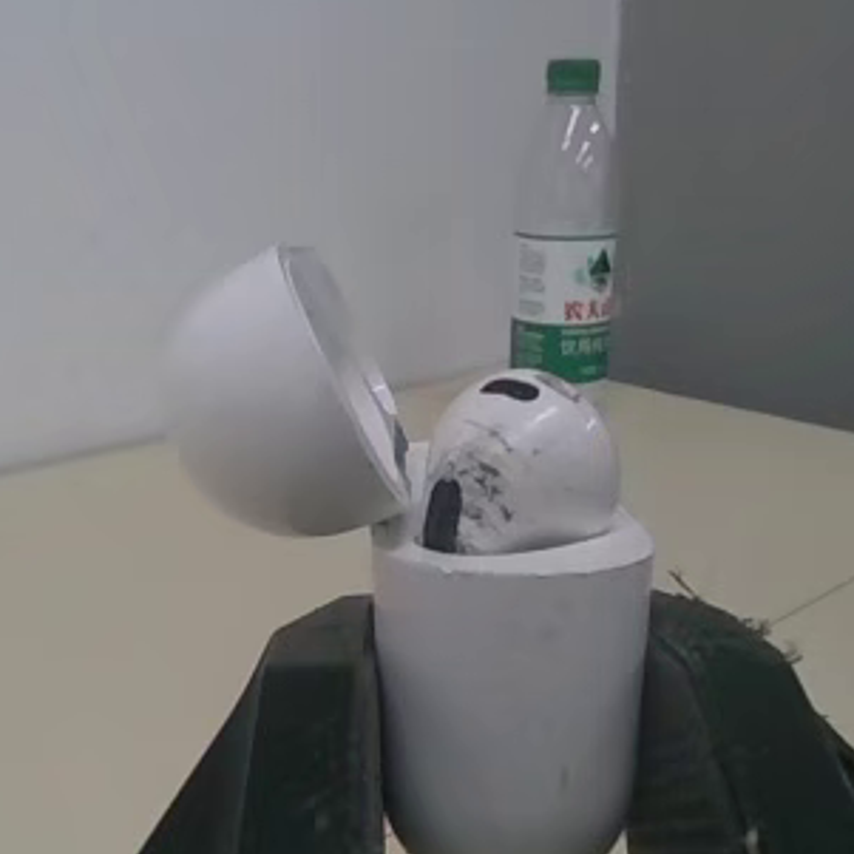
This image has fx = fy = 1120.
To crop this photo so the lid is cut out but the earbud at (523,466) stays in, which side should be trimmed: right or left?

Left

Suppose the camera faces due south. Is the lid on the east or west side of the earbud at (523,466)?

East

